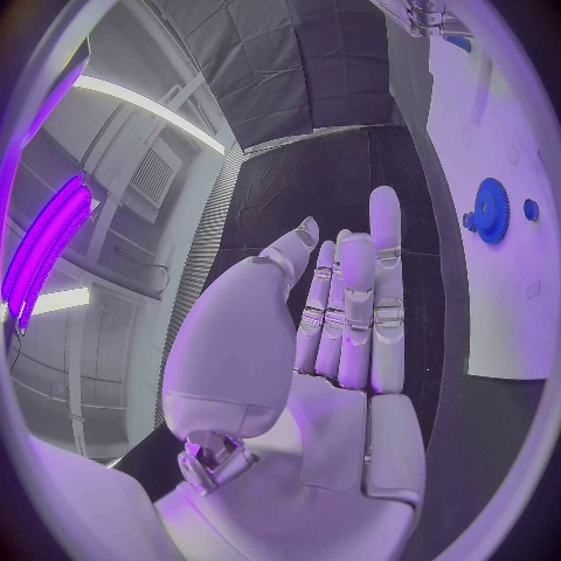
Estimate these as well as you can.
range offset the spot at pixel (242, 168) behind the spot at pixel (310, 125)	0.33 metres.
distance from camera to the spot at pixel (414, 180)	0.63 metres.
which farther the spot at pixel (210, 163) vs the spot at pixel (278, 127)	The spot at pixel (210, 163).
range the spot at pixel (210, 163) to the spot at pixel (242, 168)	0.75 metres.
